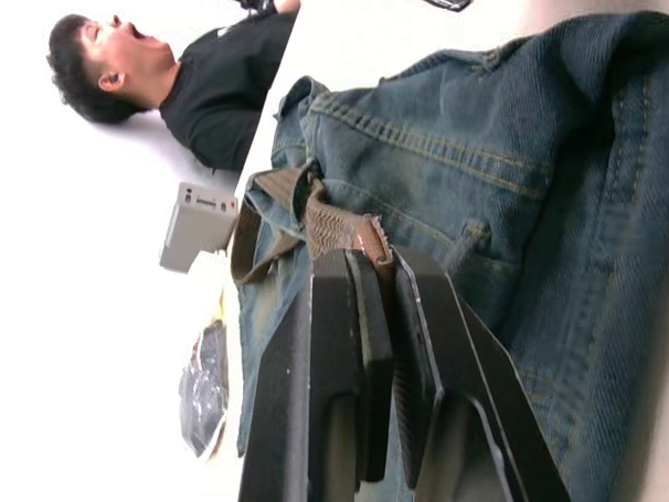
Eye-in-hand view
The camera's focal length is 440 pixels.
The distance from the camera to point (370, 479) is 2.7 inches.
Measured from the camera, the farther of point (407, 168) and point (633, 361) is point (407, 168).
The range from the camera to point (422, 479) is 2.6 inches.
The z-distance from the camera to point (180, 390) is 27.1 inches.
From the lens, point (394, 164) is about 8.8 inches away.
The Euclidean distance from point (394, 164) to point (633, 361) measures 5.6 inches.
